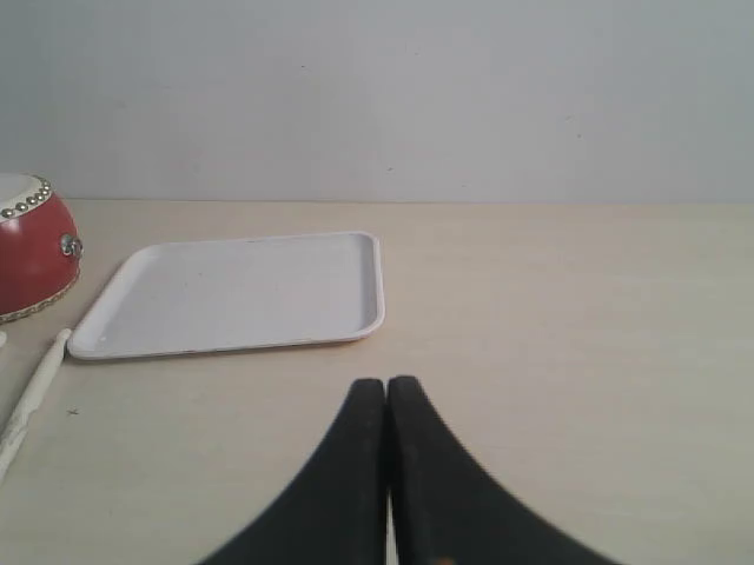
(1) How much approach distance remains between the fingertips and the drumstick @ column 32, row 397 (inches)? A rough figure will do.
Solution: 11
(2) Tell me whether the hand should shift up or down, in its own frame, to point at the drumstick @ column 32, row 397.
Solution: down
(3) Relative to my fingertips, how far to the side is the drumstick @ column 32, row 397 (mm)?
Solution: 256 to the left
